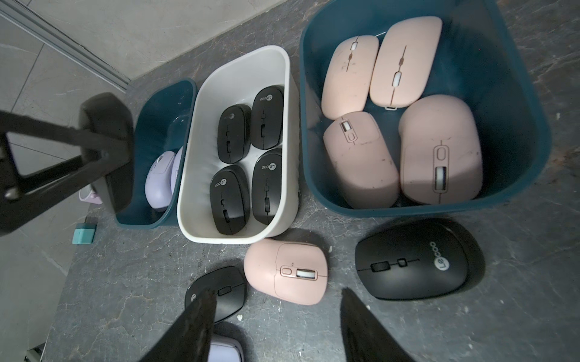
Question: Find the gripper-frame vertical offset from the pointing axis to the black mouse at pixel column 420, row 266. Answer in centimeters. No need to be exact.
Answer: The gripper should go 5 centimeters down.

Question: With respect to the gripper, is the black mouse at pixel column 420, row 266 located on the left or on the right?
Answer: Right, no doubt.

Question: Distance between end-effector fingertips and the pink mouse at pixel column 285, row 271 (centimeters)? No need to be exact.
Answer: I estimate 12 centimeters.

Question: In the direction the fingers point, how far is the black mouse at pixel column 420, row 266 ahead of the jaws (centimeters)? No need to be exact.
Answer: 6 centimeters from the fingertips.

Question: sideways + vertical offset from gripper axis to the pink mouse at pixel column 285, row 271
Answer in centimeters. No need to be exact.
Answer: It's 1 centimeter right and 9 centimeters down in the gripper's frame.

